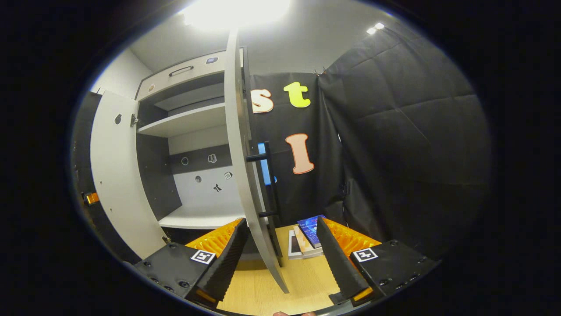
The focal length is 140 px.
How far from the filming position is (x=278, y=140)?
0.961 meters

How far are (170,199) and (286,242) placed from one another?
679 millimetres

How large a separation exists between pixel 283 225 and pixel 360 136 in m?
0.892

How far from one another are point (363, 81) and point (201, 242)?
0.882 meters

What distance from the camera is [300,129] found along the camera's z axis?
99.1cm

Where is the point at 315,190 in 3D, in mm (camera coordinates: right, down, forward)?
(256, 252, 1024)

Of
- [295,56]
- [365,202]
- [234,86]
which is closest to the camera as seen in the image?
[234,86]

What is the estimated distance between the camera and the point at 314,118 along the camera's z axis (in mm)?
1009

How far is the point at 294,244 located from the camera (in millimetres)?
617

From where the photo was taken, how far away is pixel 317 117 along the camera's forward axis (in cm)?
101.3

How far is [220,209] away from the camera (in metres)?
0.562

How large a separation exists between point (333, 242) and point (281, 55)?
149.1 centimetres

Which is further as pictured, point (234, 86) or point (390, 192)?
point (390, 192)

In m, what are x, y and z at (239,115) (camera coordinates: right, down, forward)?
(-0.054, -0.067, 0.167)

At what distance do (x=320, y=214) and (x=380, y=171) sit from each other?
0.628m

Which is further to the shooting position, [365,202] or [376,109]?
[365,202]

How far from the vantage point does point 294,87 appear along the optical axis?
0.990 metres

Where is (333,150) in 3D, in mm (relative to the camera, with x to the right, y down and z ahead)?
(378, -88, 976)

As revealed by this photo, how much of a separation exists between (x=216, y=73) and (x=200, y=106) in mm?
268

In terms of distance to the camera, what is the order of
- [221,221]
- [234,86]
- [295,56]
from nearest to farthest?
[234,86] → [221,221] → [295,56]

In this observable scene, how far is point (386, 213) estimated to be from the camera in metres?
0.608

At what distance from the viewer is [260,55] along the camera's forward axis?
36.96 inches

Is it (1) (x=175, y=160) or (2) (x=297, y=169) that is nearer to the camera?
(1) (x=175, y=160)
